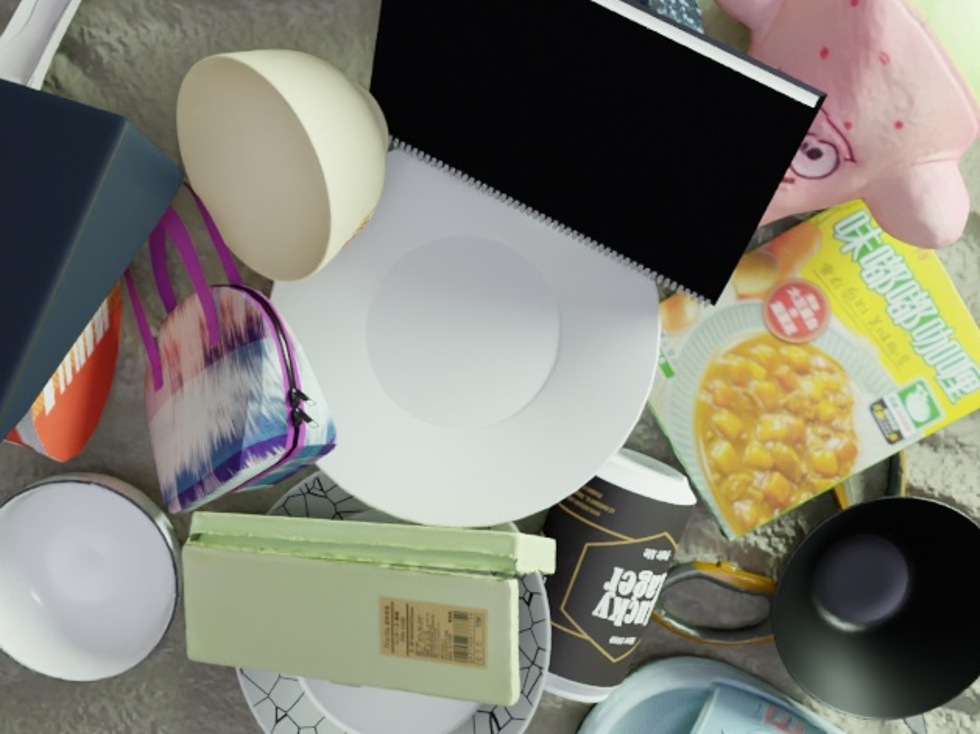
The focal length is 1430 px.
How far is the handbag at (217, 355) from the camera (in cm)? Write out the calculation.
Edges: (167, 210), (257, 489)
True size ≈ 15.3 cm
Apparent size = √((257 - 167)² + (489 - 210)²) = 293 px
Distance = focal length × true size / apparent size = 1430 × 15.3 / 293 = 74.7 cm
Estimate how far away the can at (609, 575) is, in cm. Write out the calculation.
Edges: (646, 455), (552, 694)
True size ≈ 14.0 cm
Apparent size = √((646 - 552)² + (694 - 455)²) = 257 px
Distance = focal length × true size / apparent size = 1430 × 14.0 / 257 = 77.9 cm
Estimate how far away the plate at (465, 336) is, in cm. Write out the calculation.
Edges: (274, 286), (610, 457)
True size ≈ 20.0 cm
Apparent size = √((610 - 274)² + (457 - 286)²) = 377 px
Distance = focal length × true size / apparent size = 1430 × 20.0 / 377 = 75.9 cm
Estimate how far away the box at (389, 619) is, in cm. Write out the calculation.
Edges: (182, 551), (551, 572)
True size ≈ 19.4 cm
Apparent size = √((551 - 182)² + (572 - 551)²) = 370 px
Distance = focal length × true size / apparent size = 1430 × 19.4 / 370 = 75.0 cm
